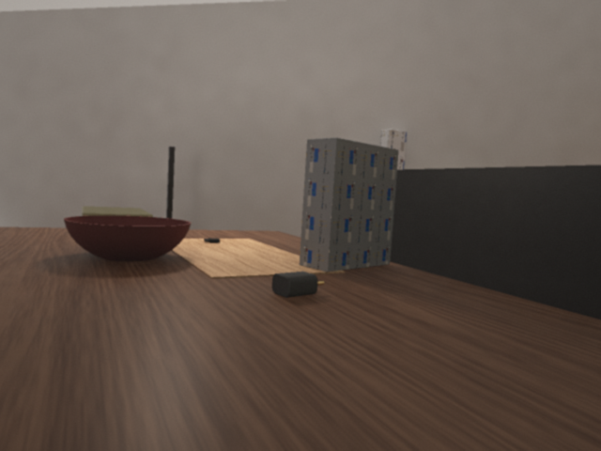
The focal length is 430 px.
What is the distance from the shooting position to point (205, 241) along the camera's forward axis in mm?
901

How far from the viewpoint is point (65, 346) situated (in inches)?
12.44

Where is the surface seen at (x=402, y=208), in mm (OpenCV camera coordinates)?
(296, -50, 1250)

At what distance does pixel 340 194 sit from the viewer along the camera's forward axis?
660mm

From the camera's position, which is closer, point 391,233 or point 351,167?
point 351,167

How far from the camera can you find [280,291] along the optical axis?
50.3 cm

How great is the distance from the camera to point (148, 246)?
2.082 feet

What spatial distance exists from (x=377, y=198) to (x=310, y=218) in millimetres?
127

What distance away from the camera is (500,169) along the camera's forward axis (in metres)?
0.959

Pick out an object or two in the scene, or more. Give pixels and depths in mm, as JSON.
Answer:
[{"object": "box", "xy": [347, 205], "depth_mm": 675}, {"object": "bowl", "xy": [127, 237], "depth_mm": 610}, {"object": "charger", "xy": [295, 284], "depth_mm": 494}]

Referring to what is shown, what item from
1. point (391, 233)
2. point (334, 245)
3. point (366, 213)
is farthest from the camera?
point (391, 233)

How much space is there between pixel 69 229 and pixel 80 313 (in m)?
0.279

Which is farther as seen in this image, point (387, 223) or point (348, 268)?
point (387, 223)

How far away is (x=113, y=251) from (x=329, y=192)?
32.6 cm

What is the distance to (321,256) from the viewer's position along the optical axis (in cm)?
66.7

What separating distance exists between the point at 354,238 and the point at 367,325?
0.295m

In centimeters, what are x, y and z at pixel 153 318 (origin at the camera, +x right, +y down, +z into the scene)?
(-13.3, 8.4, 39.3)

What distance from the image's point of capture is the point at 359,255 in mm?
707
